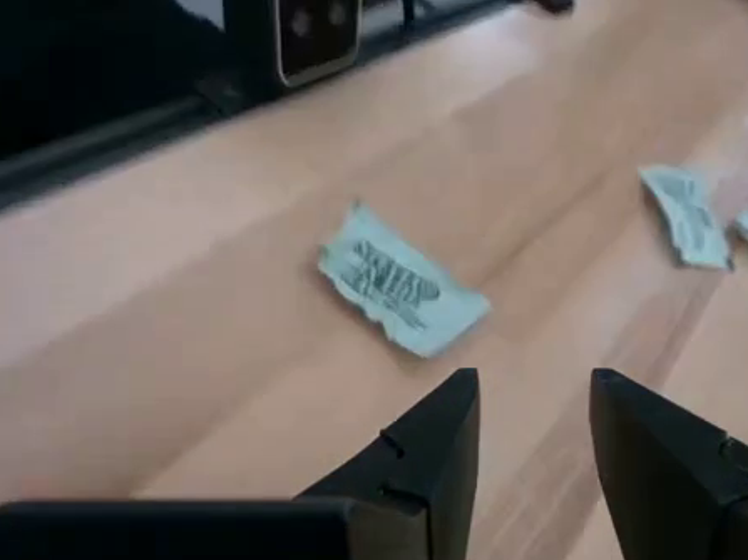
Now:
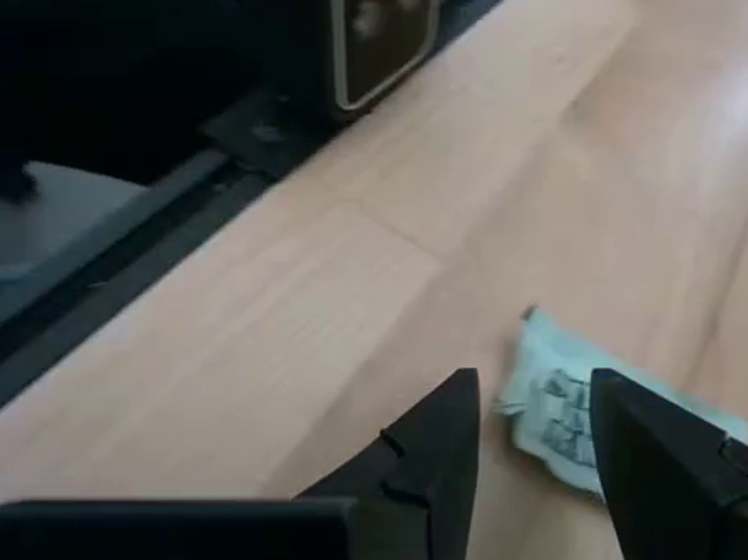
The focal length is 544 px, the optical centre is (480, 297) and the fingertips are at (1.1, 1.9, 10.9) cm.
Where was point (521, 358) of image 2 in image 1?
[344, 227]
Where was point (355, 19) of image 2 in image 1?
[291, 21]
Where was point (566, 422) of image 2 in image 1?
[360, 270]
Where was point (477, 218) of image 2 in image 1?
[362, 164]
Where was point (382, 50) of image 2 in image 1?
[313, 50]
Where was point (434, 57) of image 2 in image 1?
[360, 68]
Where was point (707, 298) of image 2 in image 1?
[518, 237]
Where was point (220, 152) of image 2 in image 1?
[199, 98]
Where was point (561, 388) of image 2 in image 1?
[362, 250]
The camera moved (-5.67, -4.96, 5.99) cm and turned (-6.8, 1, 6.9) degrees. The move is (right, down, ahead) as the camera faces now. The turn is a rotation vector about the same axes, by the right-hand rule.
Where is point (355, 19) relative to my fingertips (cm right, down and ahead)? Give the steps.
Same point in image 1: (291, 21)
Lens distortion: small
With the camera's turn undone = (291, 21) rotated by (6.8, -1, -6.9) degrees = (228, -40)
Parallax in x = 228 − 355 = -127 px
Pixels from centre = 228 − 480 = -252 px
Depth = (focal length × move right − pixels from centre × move ahead) / parallax = (544 × (-5.67) − (-252) × 5.99) / (-127) = (-3084.48 − (-1509.48)) / (-127) = -1575 / (-127) = 12.4 cm
Right of the camera = (x − centre x) × depth / focal length = (355 − 480) × 12.4 / 544 = -2.8 cm
Down from the camera = (y − centre y) × depth / focal length = (19 − 297) × 12.4 / 544 = -6.3 cm
From the fingertips = (right, down, depth) − fingertips = (-2.8, -6.3, 12.4) − (1.1, 1.9, 10.9) = (-3.9, -8.2, 1.5) cm
Between the fingers? no
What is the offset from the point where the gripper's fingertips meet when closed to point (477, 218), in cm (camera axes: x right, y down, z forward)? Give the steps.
Same point in image 1: (362, 164)
Lens distortion: small
With the camera's turn undone = (362, 164) rotated by (6.8, -1, -6.9) degrees = (328, 109)
Parallax in x = 328 − 477 = -149 px
Pixels from centre = 328 − 480 = -152 px
Depth = (focal length × move right − pixels from centre × move ahead) / parallax = (544 × (-5.67) − (-152) × 5.99) / (-149) = (-3084.48 − (-910.48)) / (-149) = -2174 / (-149) = 14.6 cm
Right of the camera = (x − centre x) × depth / focal length = (477 − 480) × 14.6 / 544 = -0.1 cm
Down from the camera = (y − centre y) × depth / focal length = (218 − 297) × 14.6 / 544 = -2.1 cm
From the fingertips = (right, down, depth) − fingertips = (-0.1, -2.1, 14.6) − (1.1, 1.9, 10.9) = (-1.2, -4.0, 3.7) cm
Between the fingers? no
